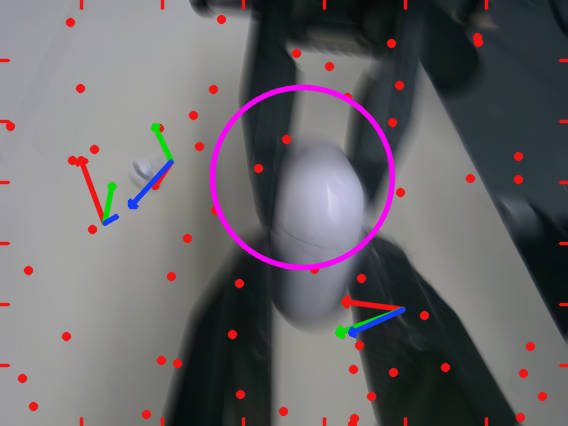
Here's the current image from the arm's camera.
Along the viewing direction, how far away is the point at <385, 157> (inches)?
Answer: ~3.6 inches
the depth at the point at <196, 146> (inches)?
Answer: ~11.2 inches
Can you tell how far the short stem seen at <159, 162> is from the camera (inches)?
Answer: ~10.4 inches
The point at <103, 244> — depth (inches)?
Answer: ~9.1 inches
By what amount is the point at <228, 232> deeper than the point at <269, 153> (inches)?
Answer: ~6.0 inches
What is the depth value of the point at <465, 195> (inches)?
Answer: ~11.0 inches
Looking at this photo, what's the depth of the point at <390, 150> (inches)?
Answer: ~3.6 inches
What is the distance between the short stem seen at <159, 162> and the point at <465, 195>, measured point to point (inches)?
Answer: ~9.5 inches
